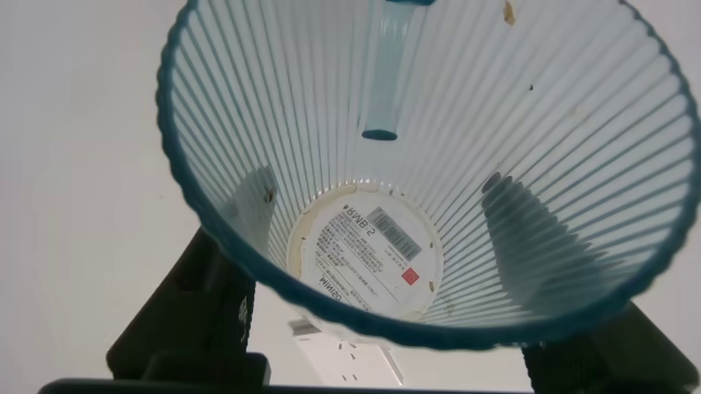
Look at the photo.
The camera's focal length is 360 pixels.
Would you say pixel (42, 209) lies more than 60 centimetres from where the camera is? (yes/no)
No

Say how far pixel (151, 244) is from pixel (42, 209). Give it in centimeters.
Close to 11.0 centimetres.

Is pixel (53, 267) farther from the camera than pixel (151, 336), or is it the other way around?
Pixel (53, 267), by depth.

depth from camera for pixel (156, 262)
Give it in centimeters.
It's about 33.3 centimetres away.

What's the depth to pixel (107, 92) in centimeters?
Looks like 29.9 centimetres.

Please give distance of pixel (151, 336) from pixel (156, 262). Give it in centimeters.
Around 30.2 centimetres, point to point.

